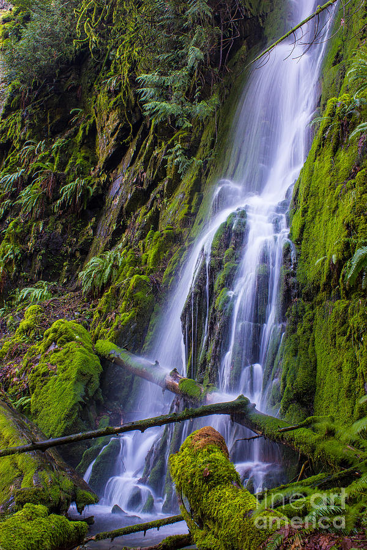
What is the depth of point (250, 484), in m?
3.393
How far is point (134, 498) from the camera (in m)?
4.391
